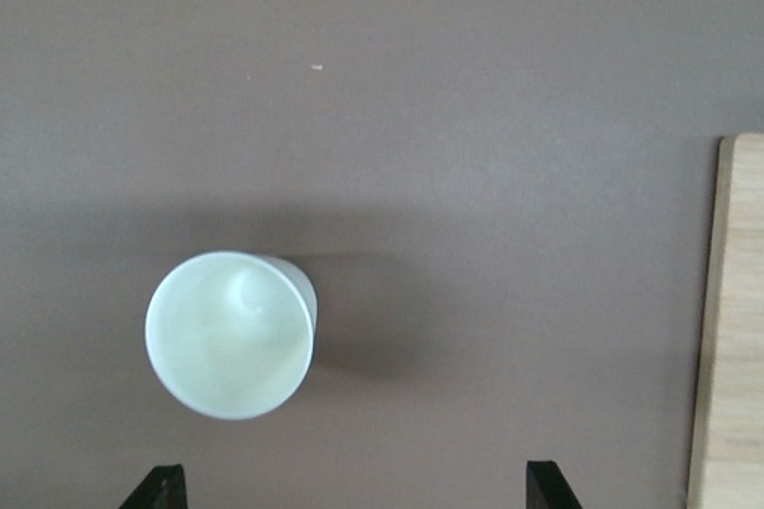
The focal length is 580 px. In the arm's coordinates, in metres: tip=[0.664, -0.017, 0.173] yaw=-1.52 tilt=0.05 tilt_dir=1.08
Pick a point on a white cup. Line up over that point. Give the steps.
White cup: at (233, 314)
Going straight down, the gripper lands at: (385, 336)
Offset right in the picture ≈ -0.087 m
Offset up in the picture ≈ 0.015 m
Picture right, in the arm's axes = (cos(yaw), sin(yaw)) = (cos(-1.52), sin(-1.52)) = (0.051, -0.999)
Picture up, in the arm's axes = (-sin(yaw), cos(yaw)) = (0.999, 0.051)
Move = offset right · picture right + offset up · picture up = -0.087 · (0.051, -0.999) + 0.015 · (0.999, 0.051) = (0.011, 0.088) m
New position = tip + move = (0.664, -0.017) + (0.011, 0.088) = (0.675, 0.071) m
Distance to move = √(0.011² + 0.088²) = 0.089 m
Lined up already (within 0.02 m)? 0.089 ≥ 0.02, so no
